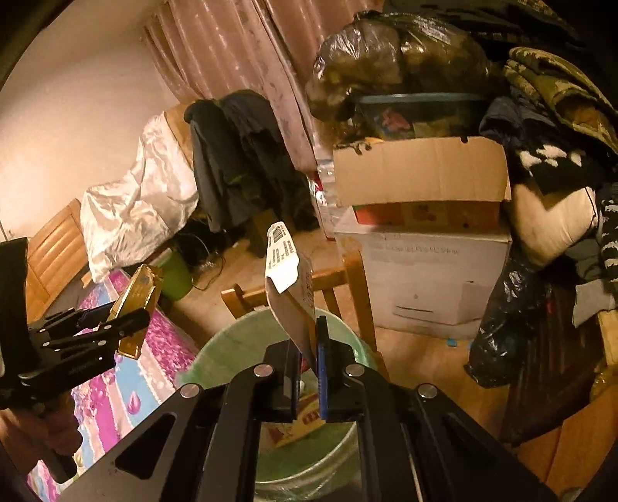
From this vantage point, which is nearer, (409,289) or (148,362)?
(148,362)

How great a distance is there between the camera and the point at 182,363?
338mm

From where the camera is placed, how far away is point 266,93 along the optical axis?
95.0 cm

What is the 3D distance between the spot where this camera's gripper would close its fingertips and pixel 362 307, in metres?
0.312

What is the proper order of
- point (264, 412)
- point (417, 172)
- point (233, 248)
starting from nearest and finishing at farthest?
point (264, 412) → point (417, 172) → point (233, 248)

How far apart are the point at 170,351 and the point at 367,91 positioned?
0.617 metres

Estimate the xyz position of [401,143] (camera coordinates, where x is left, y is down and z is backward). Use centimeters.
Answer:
(-18.7, -24.1, -40.9)

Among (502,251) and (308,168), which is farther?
(308,168)

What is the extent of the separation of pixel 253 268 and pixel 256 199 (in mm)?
452

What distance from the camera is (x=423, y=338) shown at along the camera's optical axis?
74.7 cm

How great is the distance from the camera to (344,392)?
0.068 meters

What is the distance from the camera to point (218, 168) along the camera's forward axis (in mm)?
1061

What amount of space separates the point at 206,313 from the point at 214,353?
103.4 centimetres

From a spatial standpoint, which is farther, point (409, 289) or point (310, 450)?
point (409, 289)

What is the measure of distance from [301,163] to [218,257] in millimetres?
920

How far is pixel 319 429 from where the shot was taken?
260mm

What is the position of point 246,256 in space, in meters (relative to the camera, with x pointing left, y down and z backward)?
(0.431, -0.042, -1.601)

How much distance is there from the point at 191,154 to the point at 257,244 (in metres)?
0.763

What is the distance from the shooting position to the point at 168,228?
1.252m

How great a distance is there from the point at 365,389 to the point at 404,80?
0.443 meters

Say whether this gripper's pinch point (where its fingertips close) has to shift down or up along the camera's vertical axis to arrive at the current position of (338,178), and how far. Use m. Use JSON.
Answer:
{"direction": "up", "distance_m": 0.225}

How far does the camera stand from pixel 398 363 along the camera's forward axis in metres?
0.710

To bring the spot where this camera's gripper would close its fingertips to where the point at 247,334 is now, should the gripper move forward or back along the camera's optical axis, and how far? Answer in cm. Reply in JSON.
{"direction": "forward", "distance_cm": 21.5}

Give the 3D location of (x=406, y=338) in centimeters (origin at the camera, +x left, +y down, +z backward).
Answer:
(-35.2, 27.0, -77.1)

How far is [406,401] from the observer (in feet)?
0.204

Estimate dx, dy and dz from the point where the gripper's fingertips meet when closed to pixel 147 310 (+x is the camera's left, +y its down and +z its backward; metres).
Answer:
(0.150, 0.007, -0.050)

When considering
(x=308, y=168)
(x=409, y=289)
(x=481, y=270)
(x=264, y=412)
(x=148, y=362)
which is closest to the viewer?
(x=264, y=412)
